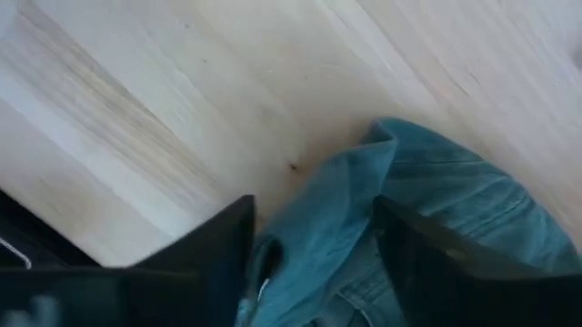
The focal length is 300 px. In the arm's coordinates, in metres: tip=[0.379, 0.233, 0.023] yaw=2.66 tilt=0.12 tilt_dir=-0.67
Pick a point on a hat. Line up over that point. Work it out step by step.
Hat: at (341, 218)
Spot straight below the gripper: (319, 210)
Gap right in the picture ≈ 0.009 m
Gap up in the picture ≈ -0.006 m
Picture right, in the arm's axes = (cos(yaw), sin(yaw)) = (cos(2.66), sin(2.66)) = (-0.886, 0.463)
Picture up, in the arm's axes = (-sin(yaw), cos(yaw)) = (-0.463, -0.886)
Move = gap right × picture right + gap up × picture up = 0.009 × (-0.886, 0.463) + (-0.006) × (-0.463, -0.886) = (-0.005, 0.009) m
Goal = tip + move = (0.379, 0.233) + (-0.005, 0.009) = (0.374, 0.242) m
Length of the move = √((-0.005)² + 0.009²) = 0.010 m
Lined up already (within 0.02 m)? 0.010 < 0.02, so yes
